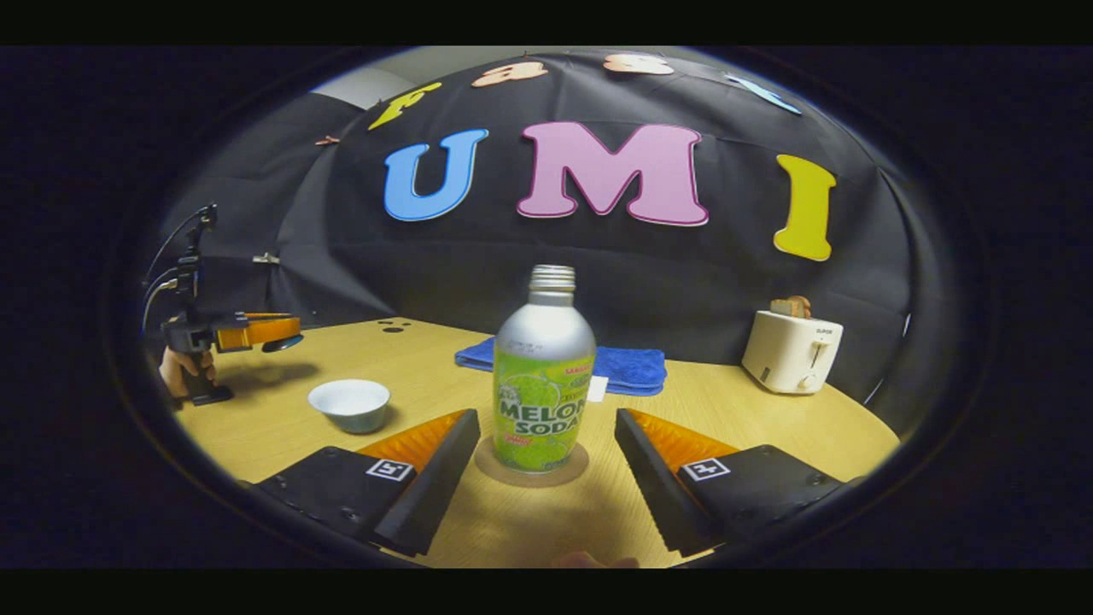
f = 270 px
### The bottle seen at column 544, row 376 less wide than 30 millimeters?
No.

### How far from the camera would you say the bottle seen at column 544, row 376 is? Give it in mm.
144 millimeters.

